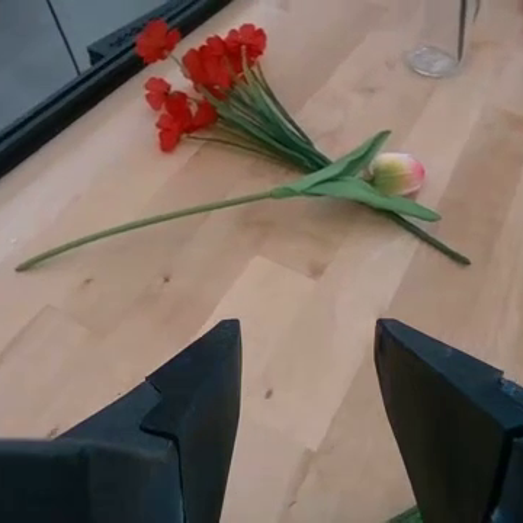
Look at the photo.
estimated depth of the pale pink tulip bud = 33 centimetres
the pale pink tulip bud left-right relation to gripper = right
